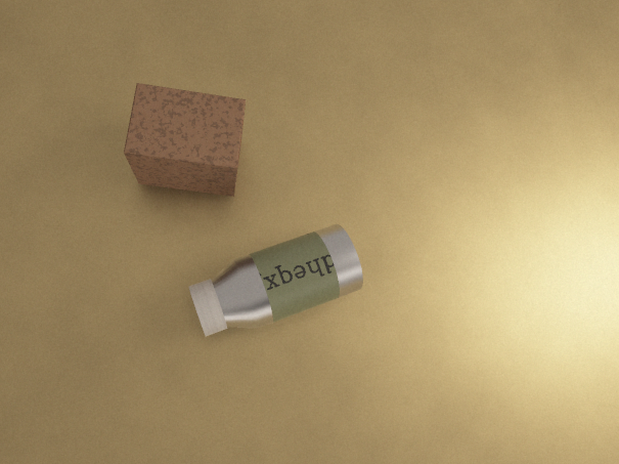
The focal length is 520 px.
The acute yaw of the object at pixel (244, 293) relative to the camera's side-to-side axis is 21 degrees.
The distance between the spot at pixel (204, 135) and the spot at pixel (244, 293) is 8.9 centimeters.
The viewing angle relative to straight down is 16 degrees.
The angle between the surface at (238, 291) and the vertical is 66 degrees.
